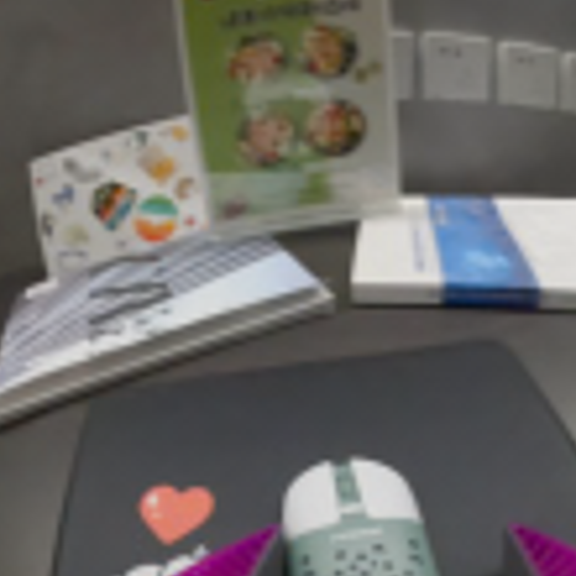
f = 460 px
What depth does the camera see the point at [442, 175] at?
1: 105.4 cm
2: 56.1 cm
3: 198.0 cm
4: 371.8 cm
2: 56.1 cm
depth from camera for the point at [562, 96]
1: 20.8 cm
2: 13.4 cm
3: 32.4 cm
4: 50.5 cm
4: 50.5 cm
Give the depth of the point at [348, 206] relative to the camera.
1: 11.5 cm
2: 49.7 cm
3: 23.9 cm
2: 49.7 cm
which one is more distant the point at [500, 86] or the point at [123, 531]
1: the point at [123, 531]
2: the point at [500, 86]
2: the point at [500, 86]
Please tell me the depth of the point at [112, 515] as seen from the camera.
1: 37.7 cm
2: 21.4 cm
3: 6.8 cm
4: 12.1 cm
2: 21.4 cm
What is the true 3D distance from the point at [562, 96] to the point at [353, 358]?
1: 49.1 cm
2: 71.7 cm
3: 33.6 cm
1: 49.1 cm
